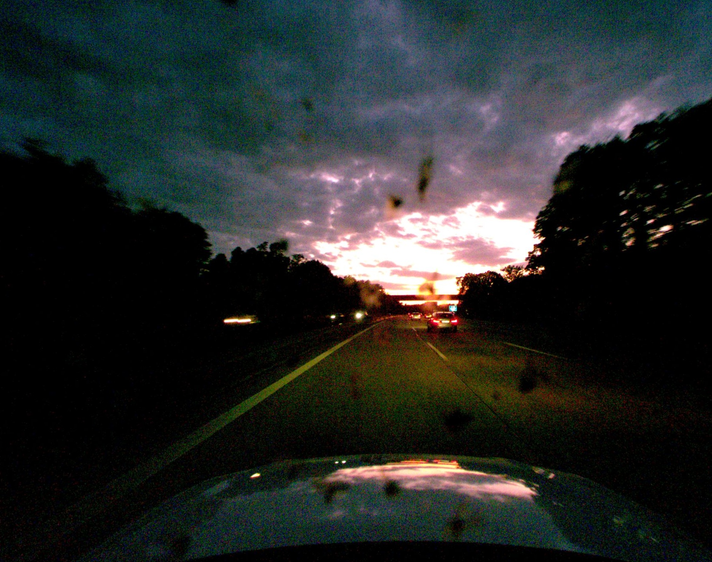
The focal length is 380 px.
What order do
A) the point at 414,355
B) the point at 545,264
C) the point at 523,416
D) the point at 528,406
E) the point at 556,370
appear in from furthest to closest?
the point at 545,264 → the point at 414,355 → the point at 556,370 → the point at 528,406 → the point at 523,416

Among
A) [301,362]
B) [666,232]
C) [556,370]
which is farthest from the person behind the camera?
[666,232]

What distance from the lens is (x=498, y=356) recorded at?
39.0ft

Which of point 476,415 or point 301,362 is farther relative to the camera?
point 301,362

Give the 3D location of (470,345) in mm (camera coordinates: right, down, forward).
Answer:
(4994, 2738, 16310)

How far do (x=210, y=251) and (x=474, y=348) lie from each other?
56.2 metres

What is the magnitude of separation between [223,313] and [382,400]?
66513 mm

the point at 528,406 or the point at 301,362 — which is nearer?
the point at 528,406

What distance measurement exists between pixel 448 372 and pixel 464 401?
9.73 feet

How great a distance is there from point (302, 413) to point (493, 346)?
1200 centimetres

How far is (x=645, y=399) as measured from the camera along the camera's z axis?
19.2 ft

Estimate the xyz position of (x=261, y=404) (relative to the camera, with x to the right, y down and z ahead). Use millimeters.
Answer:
(-1529, 1975, 6225)

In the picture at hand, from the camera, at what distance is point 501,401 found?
597 centimetres

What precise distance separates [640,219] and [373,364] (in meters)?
55.1

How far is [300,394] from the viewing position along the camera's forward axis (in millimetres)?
6914

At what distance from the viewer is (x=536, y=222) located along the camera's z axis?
68.1 metres

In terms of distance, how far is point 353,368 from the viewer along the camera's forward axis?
996 cm

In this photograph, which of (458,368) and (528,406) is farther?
(458,368)

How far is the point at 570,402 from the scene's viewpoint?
19.0 feet

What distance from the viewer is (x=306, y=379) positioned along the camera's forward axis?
8436mm

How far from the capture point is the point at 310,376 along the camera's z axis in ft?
29.4

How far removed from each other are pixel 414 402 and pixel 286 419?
6.61 feet

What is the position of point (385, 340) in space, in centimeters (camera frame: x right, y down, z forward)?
(150, 295, 1911)
